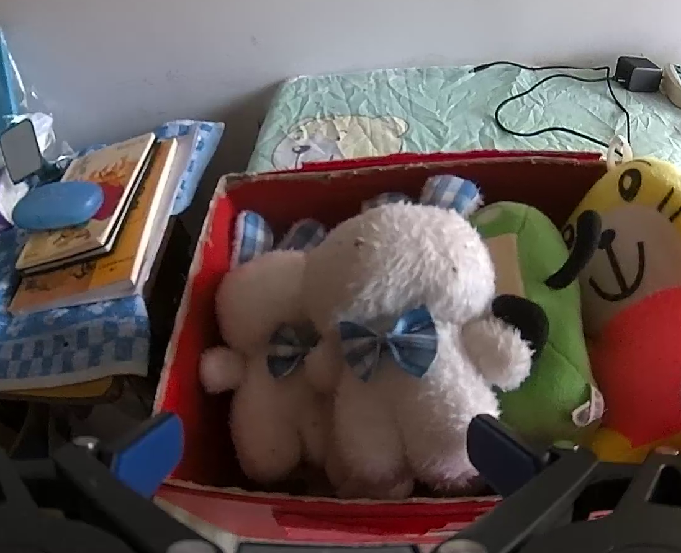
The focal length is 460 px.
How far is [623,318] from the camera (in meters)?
0.193

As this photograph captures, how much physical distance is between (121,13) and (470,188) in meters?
0.589

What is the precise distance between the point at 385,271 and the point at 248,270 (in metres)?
0.092

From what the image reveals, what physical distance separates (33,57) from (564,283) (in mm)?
793

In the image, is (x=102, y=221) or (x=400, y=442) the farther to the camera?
(x=102, y=221)

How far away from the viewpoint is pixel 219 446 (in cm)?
22.3

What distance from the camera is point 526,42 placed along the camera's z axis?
558mm

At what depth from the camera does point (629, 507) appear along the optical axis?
0.205 ft

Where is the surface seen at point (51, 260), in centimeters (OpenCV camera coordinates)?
(-32.0, -2.2, 44.2)

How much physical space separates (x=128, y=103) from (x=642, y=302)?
733 millimetres

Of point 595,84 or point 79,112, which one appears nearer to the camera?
point 595,84

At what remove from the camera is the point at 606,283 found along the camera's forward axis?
205 millimetres

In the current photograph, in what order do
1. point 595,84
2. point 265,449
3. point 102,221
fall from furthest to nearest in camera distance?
1. point 595,84
2. point 102,221
3. point 265,449

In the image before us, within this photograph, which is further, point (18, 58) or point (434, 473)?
point (18, 58)

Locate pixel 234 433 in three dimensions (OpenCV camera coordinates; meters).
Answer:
(-0.052, 0.077, 0.216)

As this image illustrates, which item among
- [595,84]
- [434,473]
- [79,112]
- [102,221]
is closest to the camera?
[434,473]

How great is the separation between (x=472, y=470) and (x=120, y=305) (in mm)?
364

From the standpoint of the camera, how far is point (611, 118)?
483 mm

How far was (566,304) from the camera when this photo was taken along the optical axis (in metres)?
0.191

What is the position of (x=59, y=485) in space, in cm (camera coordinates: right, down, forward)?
(-5.8, 4.2, 7.5)

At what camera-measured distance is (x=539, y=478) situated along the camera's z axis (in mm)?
78

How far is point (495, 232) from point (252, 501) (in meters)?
0.163

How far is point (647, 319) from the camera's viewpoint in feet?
0.594
